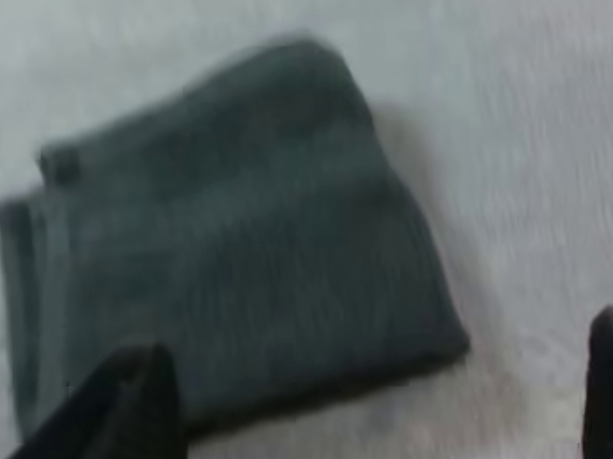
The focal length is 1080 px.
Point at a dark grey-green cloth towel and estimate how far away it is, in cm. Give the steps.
Location: (238, 227)
Edges: (10, 308), (406, 191)
Span in the image = √((406 − 10)² + (308 − 191)²) = 413 px
Real span ≈ 14.6 cm
Depth = focal length × real span ÷ span in the image = 1080 × 14.6 ÷ 413 = 38.2 cm
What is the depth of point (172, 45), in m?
0.490
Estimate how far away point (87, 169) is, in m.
0.407
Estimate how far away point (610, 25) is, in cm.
43.6
